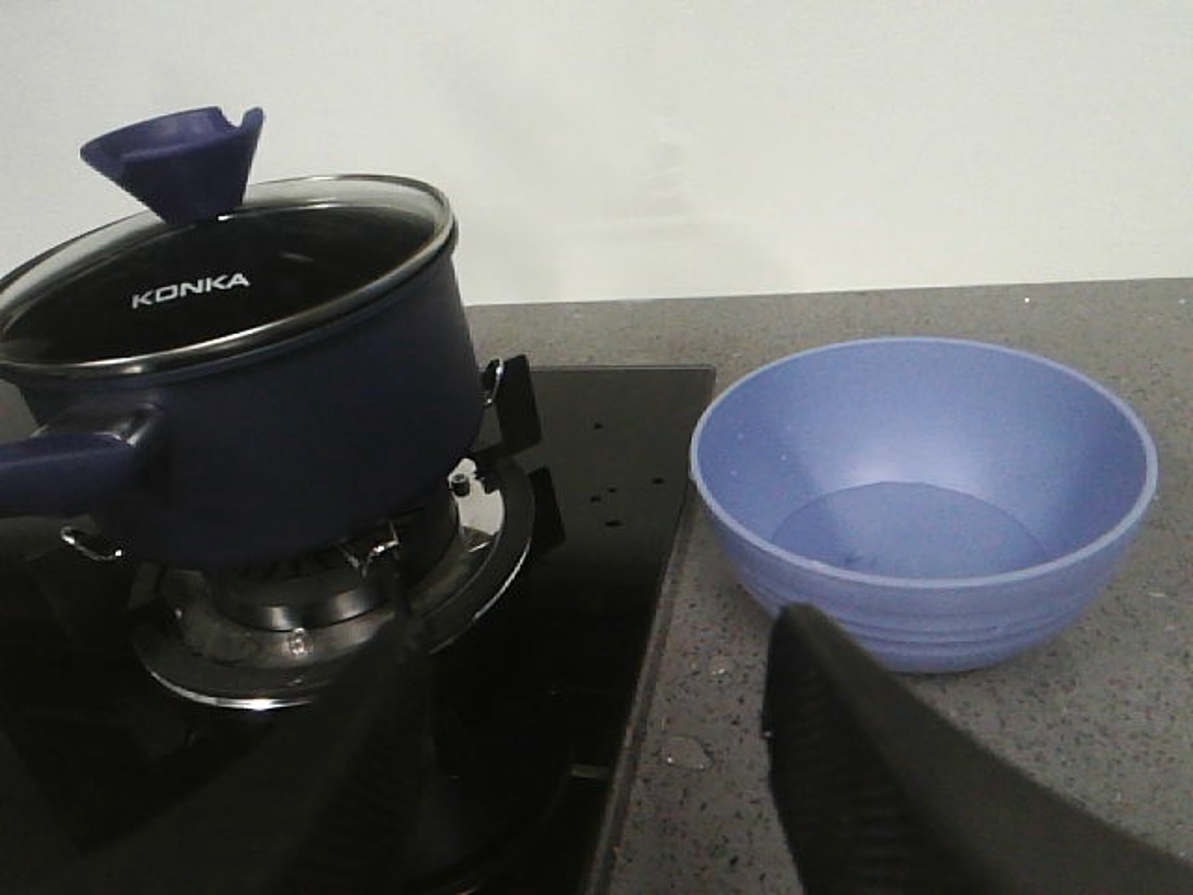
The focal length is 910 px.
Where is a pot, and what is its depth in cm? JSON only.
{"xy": [246, 377], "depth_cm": 27.8}
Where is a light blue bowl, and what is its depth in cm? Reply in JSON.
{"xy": [946, 493], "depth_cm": 37.9}
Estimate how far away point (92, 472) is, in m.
0.258
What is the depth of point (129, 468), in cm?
26.9
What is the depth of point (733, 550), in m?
0.300
